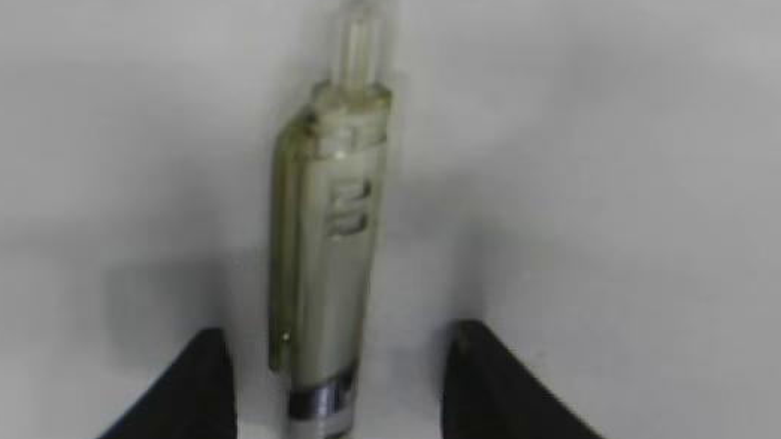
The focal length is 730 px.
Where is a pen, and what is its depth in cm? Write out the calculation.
Location: (327, 312)
Edge pixels: (269, 279), (367, 291)
Apparent span = sqrt((367 - 269)^2 + (291 - 279)^2) = 99 px
Actual span ≈ 1.5 cm
Distance = focal length * actual span / apparent span = 730 * 1.5 / 99 = 11.1 cm
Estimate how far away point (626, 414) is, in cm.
11.9
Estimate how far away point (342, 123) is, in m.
0.095
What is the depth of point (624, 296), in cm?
11.0
